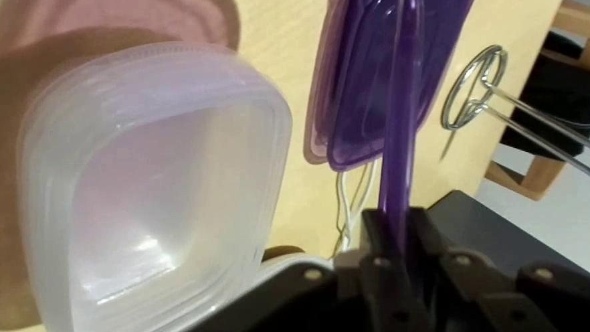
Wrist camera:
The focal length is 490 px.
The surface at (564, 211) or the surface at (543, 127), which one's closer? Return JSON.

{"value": "surface at (543, 127)"}

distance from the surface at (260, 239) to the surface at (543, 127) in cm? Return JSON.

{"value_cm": 78.8}

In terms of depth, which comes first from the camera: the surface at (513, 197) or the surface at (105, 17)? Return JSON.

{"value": "surface at (105, 17)"}

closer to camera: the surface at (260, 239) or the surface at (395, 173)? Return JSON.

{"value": "surface at (395, 173)"}

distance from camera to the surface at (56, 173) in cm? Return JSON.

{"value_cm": 22.6}

